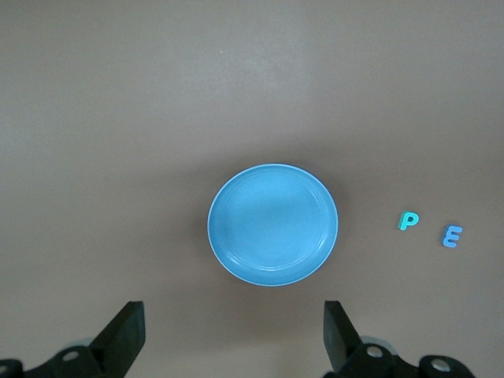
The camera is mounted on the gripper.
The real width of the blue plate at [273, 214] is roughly 197 millimeters.
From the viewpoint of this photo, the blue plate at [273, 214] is 480 millimeters away.
